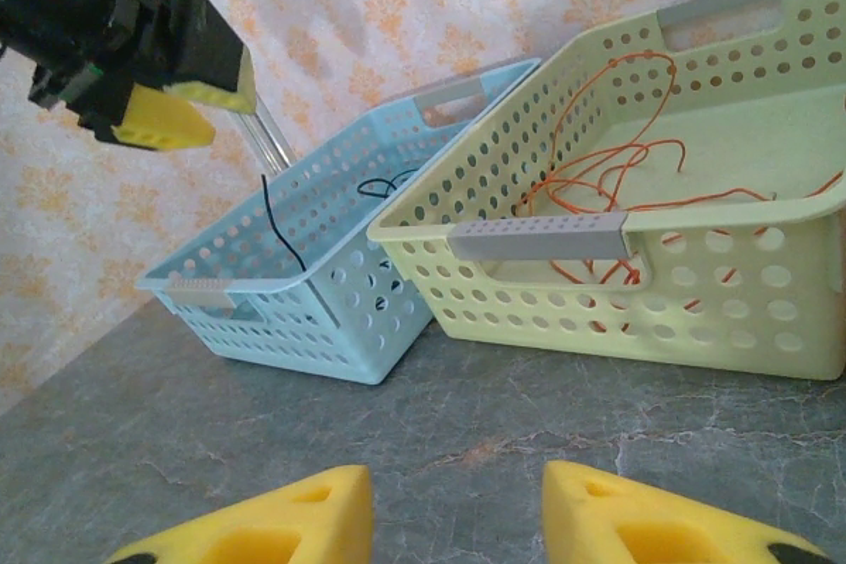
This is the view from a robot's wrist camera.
(1) Follow the gripper's pointing line: does it get within 4.1 cm of the green basket at (x=632, y=297)? Write 1 for yes and 0 for no.
Solution: 0
(2) What's the along-axis gap between the gripper tips and the green basket at (x=632, y=297)?
Solution: 12 cm.
(3) Determine if the end effector, advanced 30 cm along its pointing direction, would still be short of the blue basket at (x=277, y=307). Write 1 for yes and 0 for no.
Solution: 0
(4) The gripper needs to line up with the blue basket at (x=277, y=307); what side-to-side move does that take?
Solution: 9 cm left.
